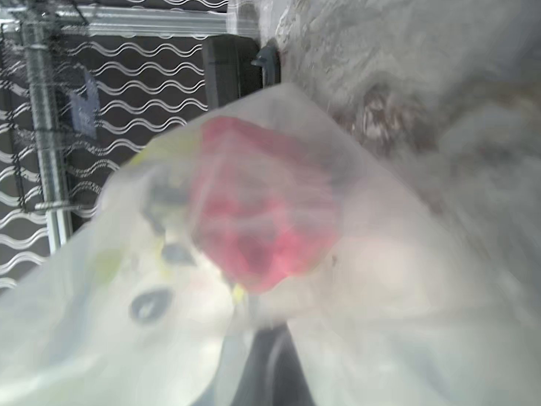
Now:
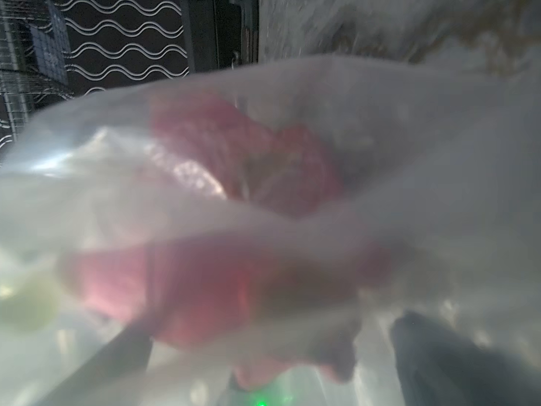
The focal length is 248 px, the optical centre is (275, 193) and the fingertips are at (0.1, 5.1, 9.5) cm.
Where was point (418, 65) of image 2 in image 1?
[458, 120]
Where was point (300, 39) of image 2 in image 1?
[328, 95]
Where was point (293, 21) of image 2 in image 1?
[319, 80]
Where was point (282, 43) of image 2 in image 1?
[308, 97]
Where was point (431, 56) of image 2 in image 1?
[470, 114]
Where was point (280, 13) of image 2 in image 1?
[305, 73]
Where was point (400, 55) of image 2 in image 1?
[439, 112]
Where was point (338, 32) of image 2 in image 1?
[370, 91]
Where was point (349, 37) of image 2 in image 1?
[383, 96]
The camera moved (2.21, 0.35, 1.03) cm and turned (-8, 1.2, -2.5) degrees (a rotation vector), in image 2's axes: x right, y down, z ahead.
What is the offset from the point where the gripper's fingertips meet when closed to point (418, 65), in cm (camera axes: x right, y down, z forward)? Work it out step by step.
In image 1: (458, 120)
Lens distortion: small
With the camera's turn undone = (458, 120) rotated by (8, -1.2, 2.5) degrees = (463, 90)
Shift in x = 463 - 418 = 45 px
Pixels from centre = 463 - 275 = 188 px
Depth = (focal length * move right - pixels from centre * move ahead) / shift = (248 * 2.21 - 188 * 1.03) / 45 = (548.08 - 193.64) / 45 = 354.44 / 45 = 7.9 cm
Right of the camera ~ 4.6 cm
Down from the camera ~ -3.8 cm
Offset = (right, down, depth) - fingertips = (4.6, -3.8, 7.9) - (0.1, 5.1, 9.5) = (4.5, -8.9, -1.6) cm
Between the fingers? no
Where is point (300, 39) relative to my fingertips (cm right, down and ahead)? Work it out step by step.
In image 1: (328, 95)
Lens distortion: small
With the camera's turn undone = (328, 95) rotated by (8, -1.2, 2.5) degrees = (331, 55)
Shift in x = 331 - 300 = 31 px
Pixels from centre = 331 - 275 = 56 px
Depth = (focal length * move right - pixels from centre * move ahead) / shift = (248 * 2.21 - 56 * 1.03) / 31 = (548.08 - 57.68) / 31 = 490.4 / 31 = 15.8 cm
Right of the camera ~ 1.6 cm
Down from the camera ~ -9.2 cm
Offset = (right, down, depth) - fingertips = (1.6, -9.2, 15.8) - (0.1, 5.1, 9.5) = (1.5, -14.3, 6.3) cm
Between the fingers? no
